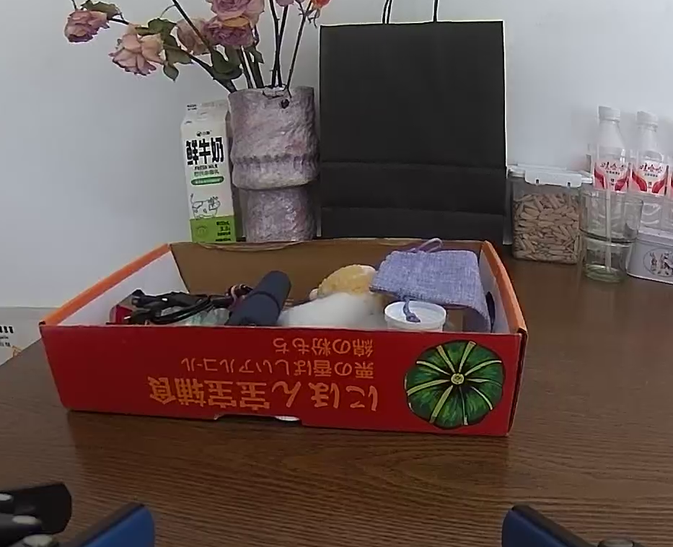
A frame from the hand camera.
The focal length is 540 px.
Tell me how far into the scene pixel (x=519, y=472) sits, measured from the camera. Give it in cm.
It's 27.9 centimetres away.

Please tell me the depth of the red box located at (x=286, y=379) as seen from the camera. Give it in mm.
Depth: 321 millimetres.

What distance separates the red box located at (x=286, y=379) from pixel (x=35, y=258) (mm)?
About 996 millimetres apart.

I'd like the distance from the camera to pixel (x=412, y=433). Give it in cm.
I'd say 32.3 centimetres.

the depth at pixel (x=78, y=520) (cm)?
Its depth is about 24.6 centimetres.

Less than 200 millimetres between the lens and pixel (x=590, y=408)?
no

